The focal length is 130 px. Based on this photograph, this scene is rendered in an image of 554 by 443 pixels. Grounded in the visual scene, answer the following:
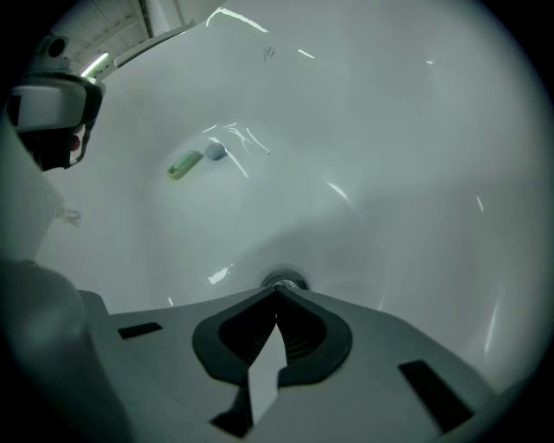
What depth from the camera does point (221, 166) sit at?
30.2 cm

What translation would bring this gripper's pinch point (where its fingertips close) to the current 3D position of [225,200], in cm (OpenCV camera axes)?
(-10.5, -9.8, 15.8)

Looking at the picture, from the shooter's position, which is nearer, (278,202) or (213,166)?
(278,202)

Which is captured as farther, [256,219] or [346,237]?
[256,219]

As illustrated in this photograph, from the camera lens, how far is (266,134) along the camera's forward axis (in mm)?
296

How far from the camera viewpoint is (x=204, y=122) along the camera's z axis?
0.386 metres

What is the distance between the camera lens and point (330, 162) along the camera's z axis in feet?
0.719

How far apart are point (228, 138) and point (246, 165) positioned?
142mm

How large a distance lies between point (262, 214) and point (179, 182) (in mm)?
271

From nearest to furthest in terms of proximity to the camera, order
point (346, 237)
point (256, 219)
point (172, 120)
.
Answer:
point (346, 237), point (256, 219), point (172, 120)

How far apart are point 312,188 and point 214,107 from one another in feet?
1.523

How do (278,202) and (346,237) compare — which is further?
(278,202)

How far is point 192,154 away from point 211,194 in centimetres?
17.6

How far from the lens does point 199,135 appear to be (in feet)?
1.250

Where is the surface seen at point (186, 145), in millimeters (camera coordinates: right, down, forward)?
(-330, -273, 375)

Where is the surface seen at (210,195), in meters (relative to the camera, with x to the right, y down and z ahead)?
(-0.153, -0.058, 0.274)

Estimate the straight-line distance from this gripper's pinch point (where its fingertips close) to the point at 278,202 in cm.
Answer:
16.4

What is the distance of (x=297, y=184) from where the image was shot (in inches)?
9.81

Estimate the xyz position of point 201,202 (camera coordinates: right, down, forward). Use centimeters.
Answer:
(-17.6, -4.5, 27.2)

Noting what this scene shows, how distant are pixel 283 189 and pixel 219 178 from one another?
0.160 metres

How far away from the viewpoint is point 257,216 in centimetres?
24.2

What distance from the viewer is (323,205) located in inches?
8.87

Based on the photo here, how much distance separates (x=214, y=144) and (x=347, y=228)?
39.8 cm

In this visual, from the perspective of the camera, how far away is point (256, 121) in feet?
0.985

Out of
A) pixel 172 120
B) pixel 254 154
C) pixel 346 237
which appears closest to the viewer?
pixel 346 237

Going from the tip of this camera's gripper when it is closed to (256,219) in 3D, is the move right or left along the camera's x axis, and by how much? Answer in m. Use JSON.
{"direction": "left", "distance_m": 0.033}
